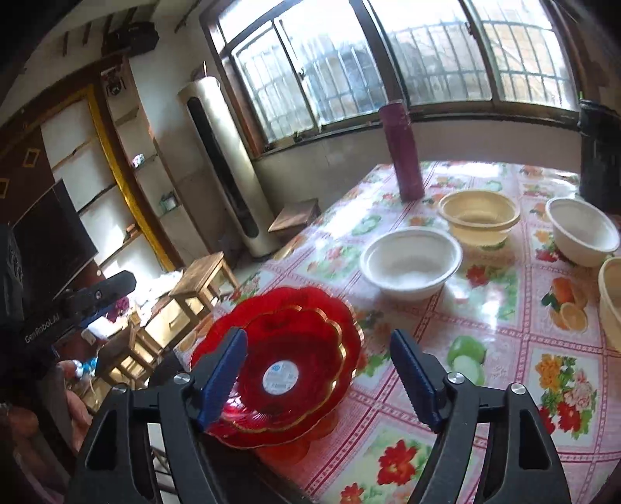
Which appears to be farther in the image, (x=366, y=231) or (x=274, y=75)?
(x=274, y=75)

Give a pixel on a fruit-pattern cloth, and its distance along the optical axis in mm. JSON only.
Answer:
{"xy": [505, 349], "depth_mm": 174}

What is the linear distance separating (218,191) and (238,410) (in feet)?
6.413

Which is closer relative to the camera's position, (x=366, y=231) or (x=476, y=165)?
(x=366, y=231)

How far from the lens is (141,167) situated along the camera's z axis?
139.0 cm

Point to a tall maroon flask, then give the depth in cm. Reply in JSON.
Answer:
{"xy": [402, 151], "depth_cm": 44.1}

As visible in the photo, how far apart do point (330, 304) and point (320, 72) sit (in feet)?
5.835

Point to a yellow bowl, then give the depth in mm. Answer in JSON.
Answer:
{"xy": [479, 217], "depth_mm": 348}

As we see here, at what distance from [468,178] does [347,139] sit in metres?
1.095

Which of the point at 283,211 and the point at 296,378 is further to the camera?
the point at 283,211

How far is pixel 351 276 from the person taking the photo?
35.7 cm

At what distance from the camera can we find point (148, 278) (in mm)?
1659

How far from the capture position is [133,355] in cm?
96.8

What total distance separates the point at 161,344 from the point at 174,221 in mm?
980

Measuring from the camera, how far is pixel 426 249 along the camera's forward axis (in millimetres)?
308

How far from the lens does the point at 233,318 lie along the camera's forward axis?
0.296 meters

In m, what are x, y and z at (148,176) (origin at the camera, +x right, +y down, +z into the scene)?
(-1.349, -0.727, 1.464)

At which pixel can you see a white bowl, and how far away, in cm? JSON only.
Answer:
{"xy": [411, 262], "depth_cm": 32.3}

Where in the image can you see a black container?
(600, 155)

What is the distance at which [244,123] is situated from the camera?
1761mm

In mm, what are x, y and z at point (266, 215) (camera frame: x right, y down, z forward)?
(-438, -447, 2016)

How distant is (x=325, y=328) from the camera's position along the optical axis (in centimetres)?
26.3
